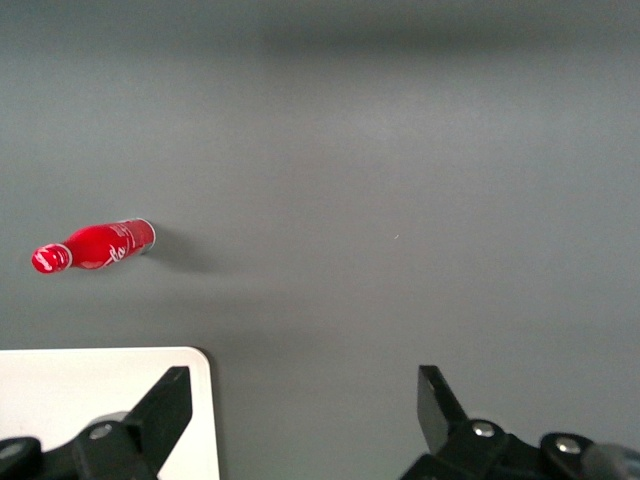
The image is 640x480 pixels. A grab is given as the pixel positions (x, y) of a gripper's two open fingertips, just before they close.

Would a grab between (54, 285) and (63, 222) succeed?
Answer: Yes

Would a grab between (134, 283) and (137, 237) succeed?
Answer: No

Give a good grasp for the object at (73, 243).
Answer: [[61, 233], [74, 275]]

